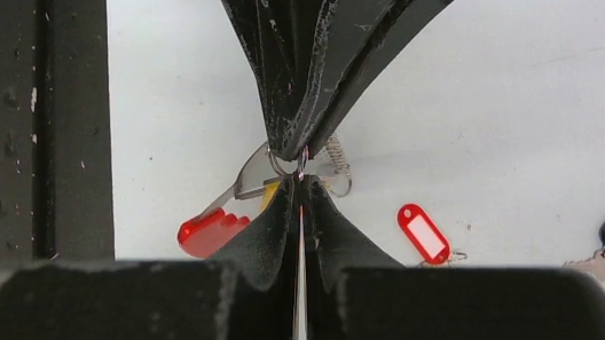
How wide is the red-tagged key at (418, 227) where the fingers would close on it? 22 millimeters
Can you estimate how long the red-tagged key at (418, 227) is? 48 millimeters
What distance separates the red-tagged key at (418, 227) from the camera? 321 millimeters
